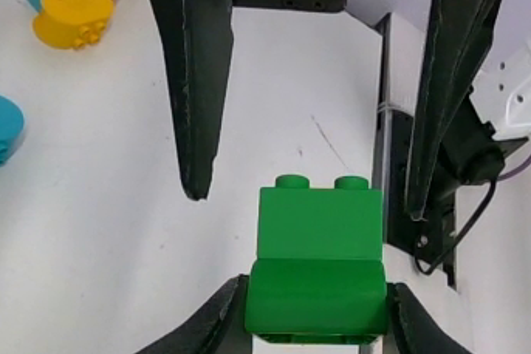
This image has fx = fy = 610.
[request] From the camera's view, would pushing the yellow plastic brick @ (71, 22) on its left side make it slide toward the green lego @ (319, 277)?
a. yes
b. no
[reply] a. yes
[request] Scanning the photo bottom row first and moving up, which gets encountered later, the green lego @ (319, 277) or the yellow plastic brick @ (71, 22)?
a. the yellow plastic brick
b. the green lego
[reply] a. the yellow plastic brick
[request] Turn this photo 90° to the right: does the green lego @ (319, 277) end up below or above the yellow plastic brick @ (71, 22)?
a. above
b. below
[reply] b. below
